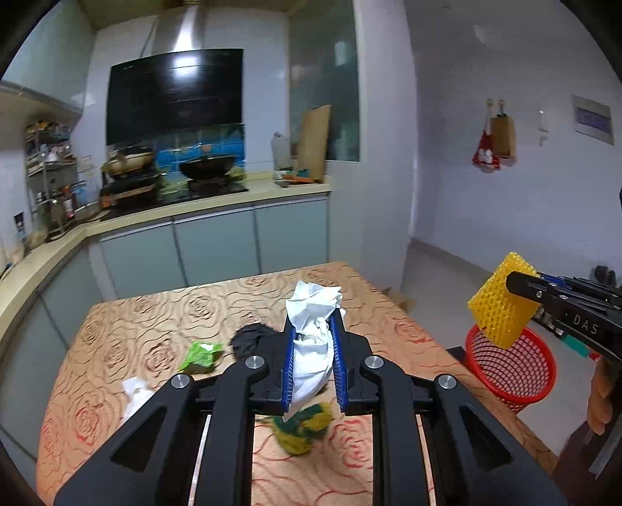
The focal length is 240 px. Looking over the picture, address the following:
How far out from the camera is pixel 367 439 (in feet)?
0.653

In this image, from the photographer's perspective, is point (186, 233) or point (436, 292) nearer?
point (186, 233)

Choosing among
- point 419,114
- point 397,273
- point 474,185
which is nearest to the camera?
point 397,273

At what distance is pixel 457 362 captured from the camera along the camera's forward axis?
281 mm

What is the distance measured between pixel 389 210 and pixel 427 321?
77.6 cm

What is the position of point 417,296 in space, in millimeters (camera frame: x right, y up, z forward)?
(771, -270, 1600)

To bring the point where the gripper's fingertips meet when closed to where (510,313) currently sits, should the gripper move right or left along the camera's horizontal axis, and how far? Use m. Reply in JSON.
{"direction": "right", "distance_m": 0.175}

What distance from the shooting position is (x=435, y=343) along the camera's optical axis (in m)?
0.325

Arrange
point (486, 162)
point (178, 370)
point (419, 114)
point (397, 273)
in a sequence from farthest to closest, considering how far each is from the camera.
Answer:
point (419, 114) → point (486, 162) → point (397, 273) → point (178, 370)

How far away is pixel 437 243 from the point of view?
2.174 metres

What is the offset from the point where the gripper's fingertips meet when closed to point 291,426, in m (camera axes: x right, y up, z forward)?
(-0.019, -0.131, 0.065)

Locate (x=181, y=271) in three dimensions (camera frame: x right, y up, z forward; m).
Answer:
(-0.576, -0.056, 0.956)

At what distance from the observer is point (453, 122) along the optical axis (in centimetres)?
161.0

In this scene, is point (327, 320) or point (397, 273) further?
point (397, 273)

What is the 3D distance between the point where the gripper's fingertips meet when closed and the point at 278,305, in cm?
31.6

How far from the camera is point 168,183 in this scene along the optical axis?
4.070 feet

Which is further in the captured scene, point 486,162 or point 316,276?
point 486,162

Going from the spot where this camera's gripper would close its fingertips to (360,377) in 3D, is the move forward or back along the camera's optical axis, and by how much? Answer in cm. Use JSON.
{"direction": "back", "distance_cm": 5.9}

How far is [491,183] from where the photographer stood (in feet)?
4.864

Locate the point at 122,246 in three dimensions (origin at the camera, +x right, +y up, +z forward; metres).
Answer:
(-0.796, 0.052, 0.783)

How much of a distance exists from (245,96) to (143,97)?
25.92 inches

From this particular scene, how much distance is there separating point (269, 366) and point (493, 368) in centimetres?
54.2

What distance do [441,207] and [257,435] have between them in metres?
2.359

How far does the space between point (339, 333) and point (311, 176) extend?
1.168 m

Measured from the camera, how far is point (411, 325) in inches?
14.50

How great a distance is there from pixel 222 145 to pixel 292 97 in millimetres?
555

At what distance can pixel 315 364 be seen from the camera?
0.099m
